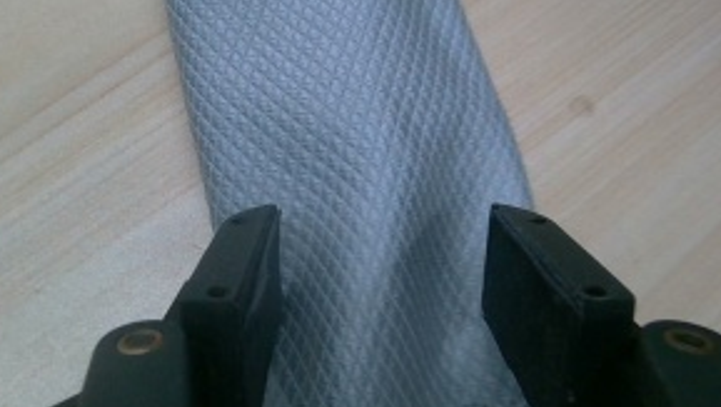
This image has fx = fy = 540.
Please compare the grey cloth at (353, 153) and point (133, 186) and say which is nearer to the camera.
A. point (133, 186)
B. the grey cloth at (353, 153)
B
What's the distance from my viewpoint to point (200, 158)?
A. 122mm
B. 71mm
A
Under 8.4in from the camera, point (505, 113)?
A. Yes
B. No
A
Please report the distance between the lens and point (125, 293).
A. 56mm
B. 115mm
B
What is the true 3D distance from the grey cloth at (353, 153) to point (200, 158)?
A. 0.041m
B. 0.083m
A
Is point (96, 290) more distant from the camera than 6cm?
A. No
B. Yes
B
